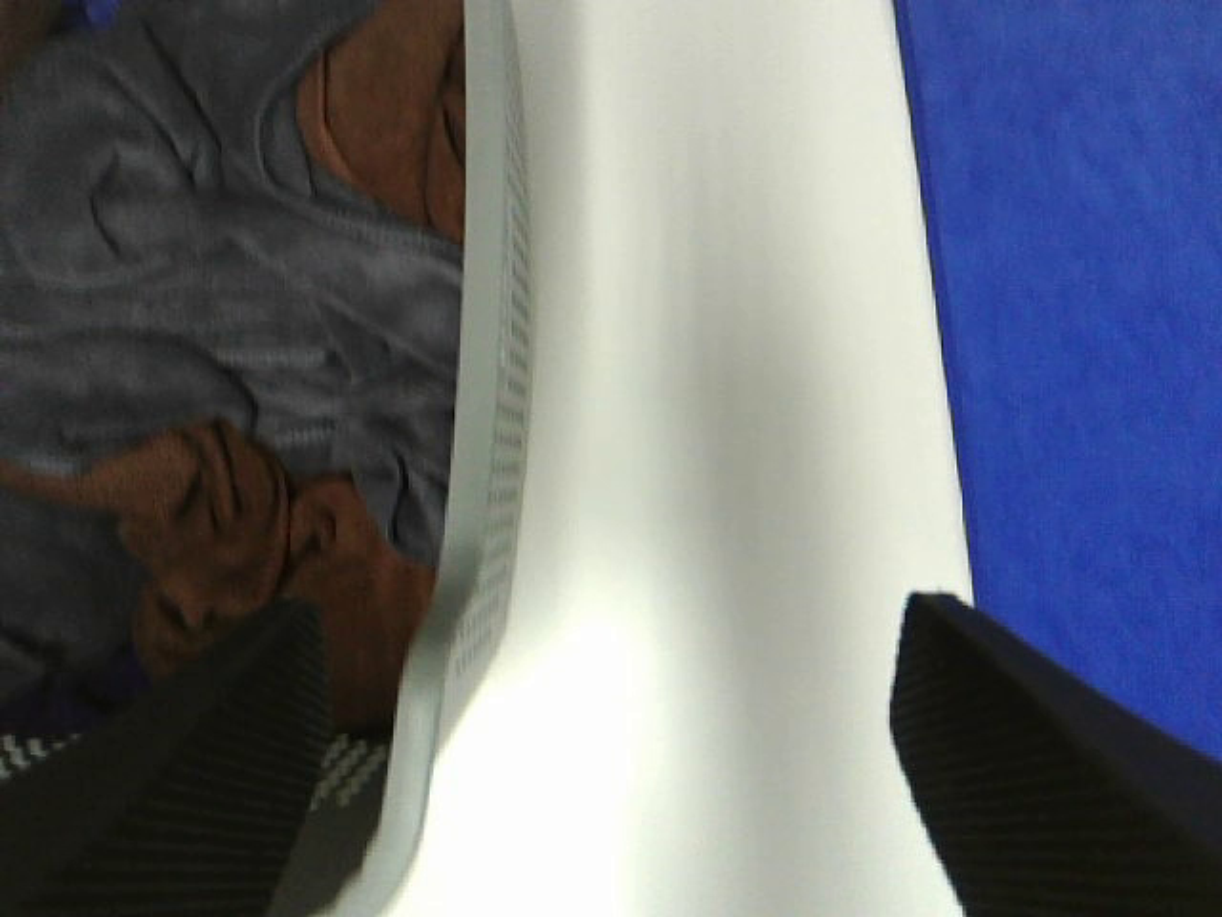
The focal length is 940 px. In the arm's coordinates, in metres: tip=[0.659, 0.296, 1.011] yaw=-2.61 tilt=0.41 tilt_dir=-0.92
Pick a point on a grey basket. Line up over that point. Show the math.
Grey basket: at (480, 383)
Going straight down, the gripper lands at: (625, 520)
Gap right in the image ≈ -0.038 m
Gap up in the image ≈ 0.046 m
Image right, in the arm's axes = (cos(yaw), sin(yaw)) = (cos(-2.61), sin(-2.61)) = (-0.862, -0.507)
Image up, in the arm's axes = (-sin(yaw), cos(yaw)) = (0.507, -0.862)
Move = gap right × image right + gap up × image up = -0.038 × (-0.862, -0.507) + 0.046 × (0.507, -0.862) = (0.056, -0.020) m
Goal = tip + move = (0.659, 0.296) + (0.056, -0.020) = (0.715, 0.276) m
Distance to move = √(0.056² + (-0.020)²) = 0.059 m
Lined up to begin with (within 0.02 m)? 0.059 ≥ 0.02, so no
